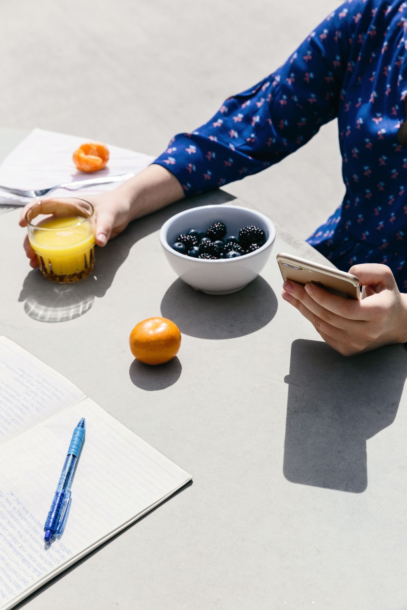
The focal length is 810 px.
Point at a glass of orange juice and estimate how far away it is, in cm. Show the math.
Position in the image: (63, 238)
Edges: (55, 199), (71, 281)
Span in pixels = √((71 − 55)² + (281 − 199)²) = 84 px
True span ≈ 11.1 cm
Distance = focal length × true span / span in pixels = 810 × 11.1 / 84 = 107.0 cm
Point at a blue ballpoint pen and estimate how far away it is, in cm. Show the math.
Position in the image: (64, 487)
Edges: (47, 542), (83, 417)
Span in pixels = √((83 − 47)² + (542 − 417)²) = 130 px
True span ≈ 12.5 cm
Distance = focal length × true span / span in pixels = 810 × 12.5 / 130 = 77.9 cm
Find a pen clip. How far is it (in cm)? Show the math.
Position in the image: (64, 515)
Edges: (58, 535), (71, 492)
Span in pixels = √((71 − 58)² + (535 − 492)²) = 45 px
True span ≈ 4.2 cm
Distance = focal length × true span / span in pixels = 810 × 4.2 / 45 = 75.6 cm
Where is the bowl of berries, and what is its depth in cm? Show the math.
Position in the image: (217, 246)
Edges: (163, 249), (272, 244)
Span in pixels = √((272 − 163)² + (249 − 244)²) = 109 px
True span ≈ 13.8 cm
Distance = focal length × true span / span in pixels = 810 × 13.8 / 109 = 102.6 cm
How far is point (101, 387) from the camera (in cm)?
90.3
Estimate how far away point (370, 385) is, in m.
0.902
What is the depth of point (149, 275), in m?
1.089
